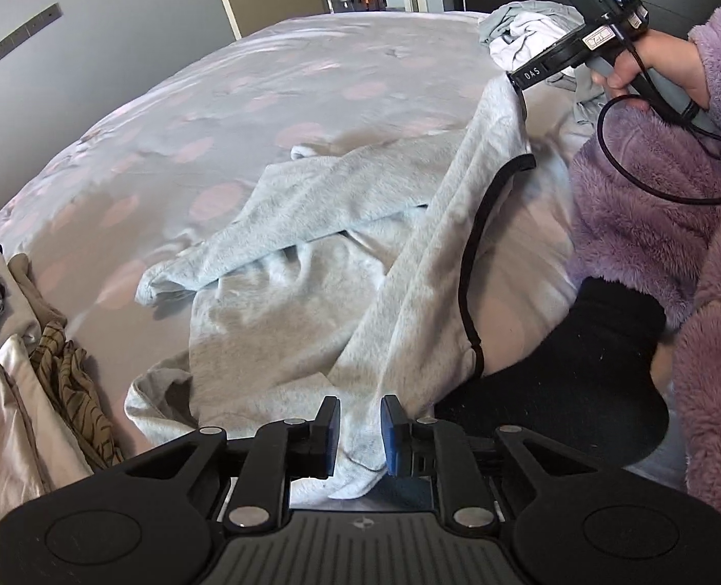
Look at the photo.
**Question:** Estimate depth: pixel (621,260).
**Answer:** Approx. 0.217 m.

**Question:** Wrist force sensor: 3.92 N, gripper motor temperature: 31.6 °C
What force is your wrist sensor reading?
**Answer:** My wrist force sensor is reading 3.92 N.

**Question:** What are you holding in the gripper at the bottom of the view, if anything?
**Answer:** I don't appear to be holding anything, as the jaws are open with nothing gripped between them.

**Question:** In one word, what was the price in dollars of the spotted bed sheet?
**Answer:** Unknown

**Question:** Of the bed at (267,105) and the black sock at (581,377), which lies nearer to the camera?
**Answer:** The black sock.

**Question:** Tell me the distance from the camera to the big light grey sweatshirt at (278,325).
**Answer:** Approx. 0.283 m.

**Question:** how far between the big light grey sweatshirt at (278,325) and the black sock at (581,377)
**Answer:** Approx. 0.214 m.

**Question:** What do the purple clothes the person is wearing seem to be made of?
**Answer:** They seem to be made of a soft, fluffy fleece fabric.

